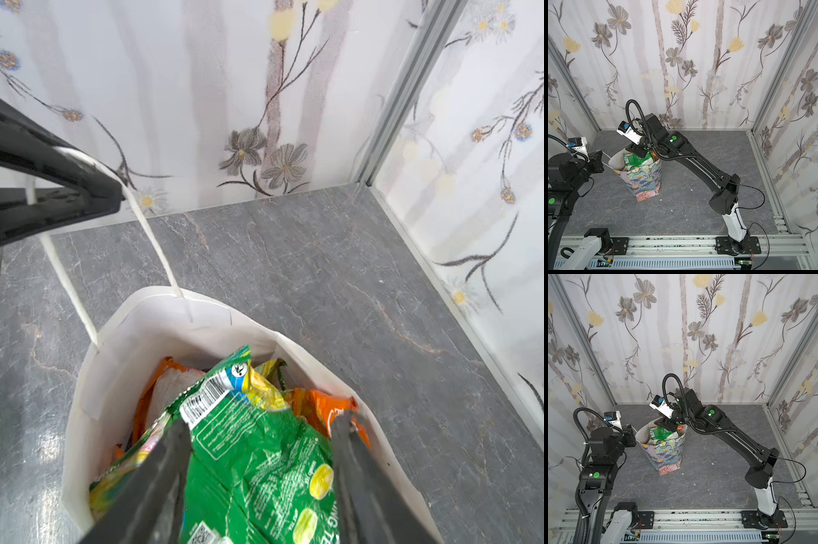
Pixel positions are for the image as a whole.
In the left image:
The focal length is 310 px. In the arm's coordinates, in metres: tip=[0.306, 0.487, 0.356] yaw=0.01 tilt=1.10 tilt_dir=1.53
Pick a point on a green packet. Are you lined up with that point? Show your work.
Green packet: pixel (249, 452)
Spot straight below the gripper: (235, 467)
Error right in the picture ≈ 0.009 m
Error up in the picture ≈ 0.007 m
Picture right, in the arm's axes = (cos(yaw), sin(yaw)) = (cos(0.01), sin(0.01)) = (1.000, 0.010)
Picture up, in the arm's axes = (-sin(yaw), cos(yaw)) = (-0.010, 1.000)
Move = error right * picture right + error up * picture up = 0.009 * (1.000, 0.010) + 0.007 * (-0.010, 1.000) = (0.009, 0.007) m
Target = tip + move = (0.306, 0.487) + (0.009, 0.007) = (0.315, 0.494) m
Length of the move = sqrt(0.009^2 + 0.007^2) = 0.011 m
Lined up (within 0.02 m)? 0.011 < 0.02, so yes
